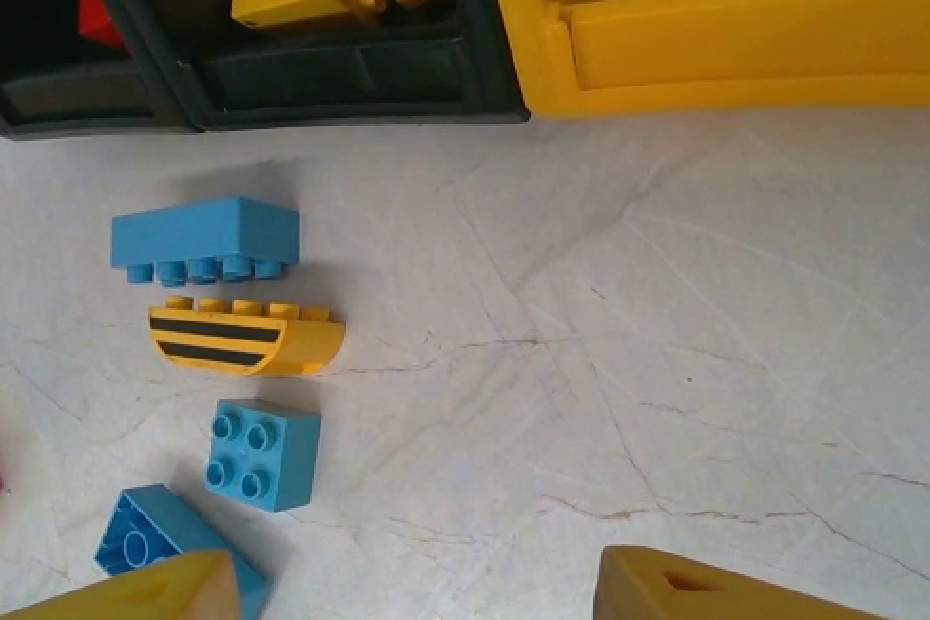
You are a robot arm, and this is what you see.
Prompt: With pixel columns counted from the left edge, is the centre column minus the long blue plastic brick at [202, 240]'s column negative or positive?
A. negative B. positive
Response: B

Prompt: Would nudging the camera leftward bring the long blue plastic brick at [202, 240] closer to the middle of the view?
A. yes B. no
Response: A

